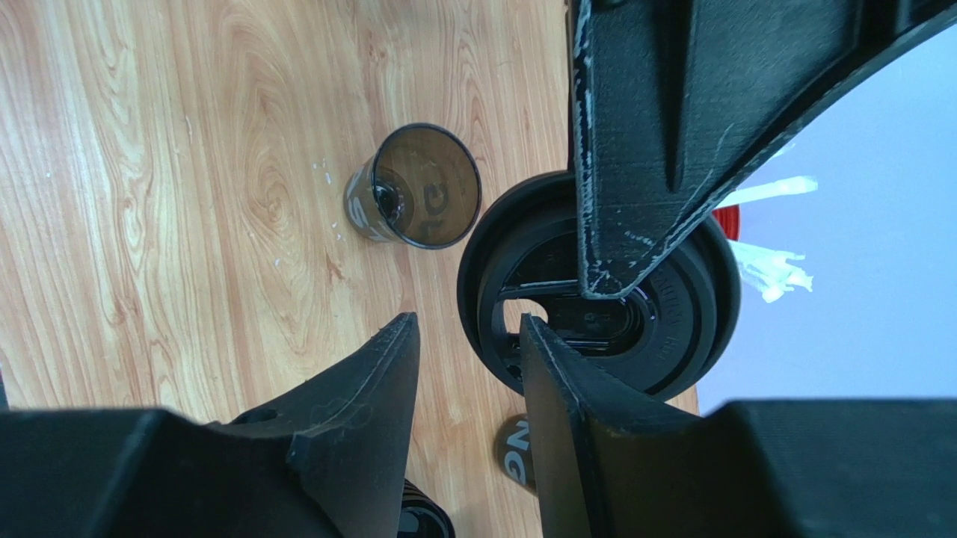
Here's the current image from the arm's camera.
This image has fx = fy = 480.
- The cup near <413, 189> — depth? Give it in cm.
- 42.0 cm
- Say whether the arm needs to shift left or right to align with the cup near <413, 189>.
- left
